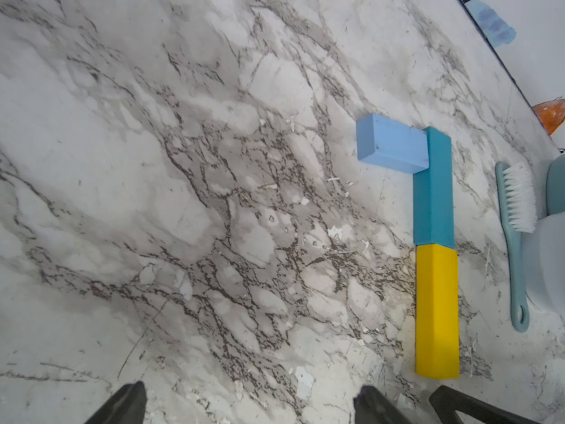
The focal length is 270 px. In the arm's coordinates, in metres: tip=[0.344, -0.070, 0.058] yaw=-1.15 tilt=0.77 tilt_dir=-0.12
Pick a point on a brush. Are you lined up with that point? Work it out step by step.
Brush: pixel (515, 229)
Spot straight below the gripper: (204, 364)
Offset right in the image ≈ 0.326 m
Offset up in the image ≈ 0.092 m
Image right, in the arm's axes = (cos(yaw), sin(yaw)) = (cos(-1.15), sin(-1.15)) = (0.408, -0.913)
Image up, in the arm's axes = (-sin(yaw), cos(yaw)) = (0.913, 0.408)
Move = offset right · image right + offset up · image up = 0.326 · (0.408, -0.913) + 0.092 · (0.913, 0.408) = (0.217, -0.260) m
Goal = tip + move = (0.344, -0.070) + (0.217, -0.260) = (0.561, -0.330) m
Length of the move = √(0.217² + (-0.260)²) = 0.339 m
Lined up (within 0.02 m)? 0.339 ≥ 0.02, so no
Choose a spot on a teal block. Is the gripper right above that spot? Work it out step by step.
Teal block: pixel (433, 187)
Spot straight below the gripper: (204, 364)
Offset right in the image ≈ 0.175 m
Offset up in the image ≈ 0.108 m
Image right, in the arm's axes = (cos(yaw), sin(yaw)) = (cos(-1.15), sin(-1.15)) = (0.408, -0.913)
Image up, in the arm's axes = (-sin(yaw), cos(yaw)) = (0.913, 0.408)
Move = offset right · image right + offset up · image up = 0.175 · (0.408, -0.913) + 0.108 · (0.913, 0.408) = (0.170, -0.116) m
Goal = tip + move = (0.344, -0.070) + (0.170, -0.116) = (0.514, -0.186) m
Length of the move = √(0.170² + (-0.116)²) = 0.206 m
Lined up (within 0.02 m)? 0.206 ≥ 0.02, so no
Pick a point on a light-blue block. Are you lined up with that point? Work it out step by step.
Light-blue block: pixel (391, 143)
Spot straight below the gripper: (204, 364)
Offset right in the image ≈ 0.129 m
Offset up in the image ≈ 0.131 m
Image right, in the arm's axes = (cos(yaw), sin(yaw)) = (cos(-1.15), sin(-1.15)) = (0.408, -0.913)
Image up, in the arm's axes = (-sin(yaw), cos(yaw)) = (0.913, 0.408)
Move = offset right · image right + offset up · image up = 0.129 · (0.408, -0.913) + 0.131 · (0.913, 0.408) = (0.172, -0.064) m
Goal = tip + move = (0.344, -0.070) + (0.172, -0.064) = (0.516, -0.134) m
Length of the move = √(0.172² + (-0.064)²) = 0.184 m
Lined up (within 0.02 m)? 0.184 ≥ 0.02, so no
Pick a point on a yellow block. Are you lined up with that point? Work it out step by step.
Yellow block: pixel (437, 309)
Spot straight below the gripper: (204, 364)
Offset right in the image ≈ 0.167 m
Offset up in the image ≈ 0.022 m
Image right, in the arm's axes = (cos(yaw), sin(yaw)) = (cos(-1.15), sin(-1.15)) = (0.408, -0.913)
Image up, in the arm's axes = (-sin(yaw), cos(yaw)) = (0.913, 0.408)
Move = offset right · image right + offset up · image up = 0.167 · (0.408, -0.913) + 0.022 · (0.913, 0.408) = (0.088, -0.143) m
Goal = tip + move = (0.344, -0.070) + (0.088, -0.143) = (0.432, -0.213) m
Length of the move = √(0.088² + (-0.143)²) = 0.168 m
Lined up (within 0.02 m)? 0.168 ≥ 0.02, so no
